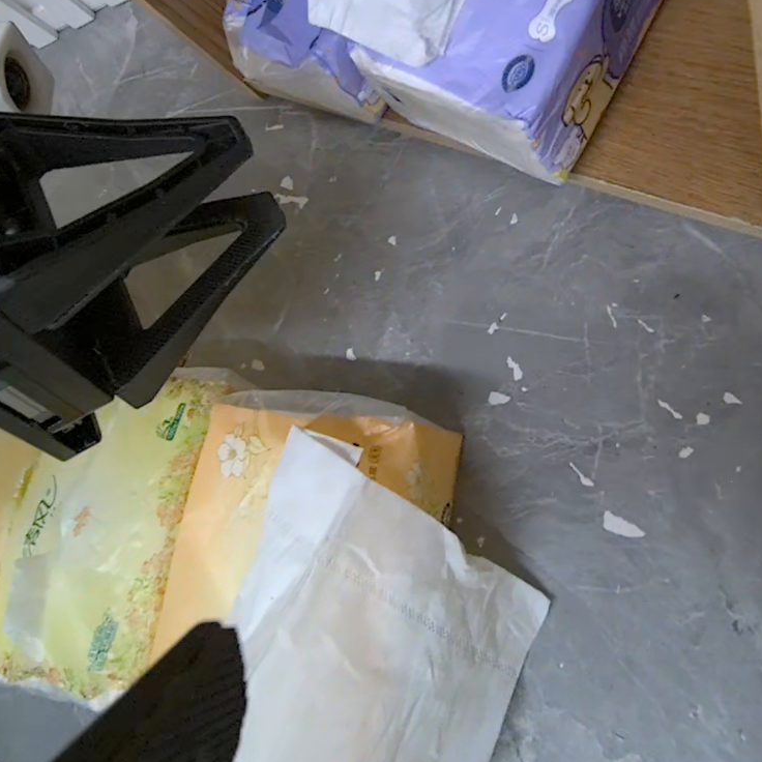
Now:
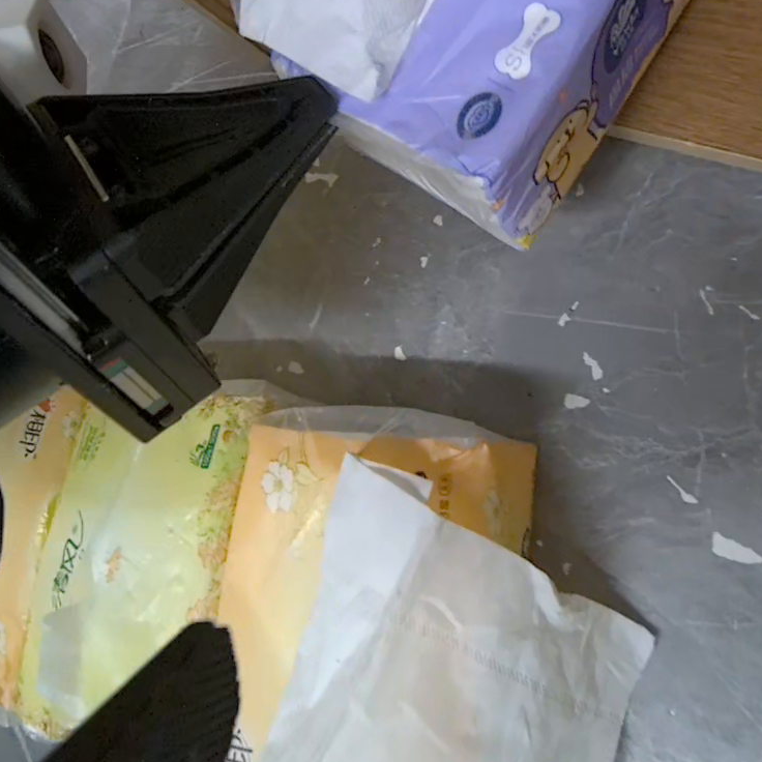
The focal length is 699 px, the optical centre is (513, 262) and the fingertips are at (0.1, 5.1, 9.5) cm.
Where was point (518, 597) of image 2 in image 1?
[430, 553]
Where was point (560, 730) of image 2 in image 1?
[461, 673]
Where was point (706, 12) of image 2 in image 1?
[622, 76]
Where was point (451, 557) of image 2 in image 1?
[374, 512]
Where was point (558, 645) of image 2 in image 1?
[463, 599]
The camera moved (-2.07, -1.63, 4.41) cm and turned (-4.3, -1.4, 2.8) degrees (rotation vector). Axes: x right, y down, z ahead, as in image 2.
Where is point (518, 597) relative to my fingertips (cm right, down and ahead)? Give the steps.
Same point in image 1: (430, 553)
Lens distortion: small
Without the rotation = (430, 553) rotated by (4.3, 1.4, -2.8) degrees = (462, 496)
Parallax in y = 496 - 597 = -101 px
Pixels from centre = 496 - 262 = 234 px
Depth = (focal length × move down - pixels from centre × move ahead) / parallax = (699 × (-1.63) - 234 × 4.41) / (-101) = (-1139.37 - 1031.94) / (-101) = -2171.31 / (-101) = 21.5 cm
Right of the camera ≈ 0.1 cm
Down from the camera ≈ 9.6 cm
From the fingertips = (right, down, depth) - fingertips = (0.1, 9.6, 21.5) - (0.1, 5.1, 9.5) = (0.0, 4.5, 12.0) cm
Is that point where the fingertips would close? no
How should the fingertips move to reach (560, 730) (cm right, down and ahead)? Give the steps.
Same point in image 1: (461, 673)
Lens distortion: small
Without the rotation = (461, 673) rotated by (4.3, 1.4, -2.8) degrees = (498, 606)
Parallax in y = 606 - 730 = -124 px
Pixels from centre = 606 - 262 = 344 px
Depth = (focal length × move down - pixels from centre × move ahead) / parallax = (699 × (-1.63) - 344 × 4.41) / (-124) = (-1139.37 - 1517.04) / (-124) = -2656.41 / (-124) = 21.4 cm
Right of the camera ≈ 1.4 cm
Down from the camera ≈ 13.3 cm
From the fingertips = (right, down, depth) - fingertips = (1.4, 13.3, 21.4) - (0.1, 5.1, 9.5) = (1.3, 8.2, 11.9) cm
Is that point where the fingertips would close? no
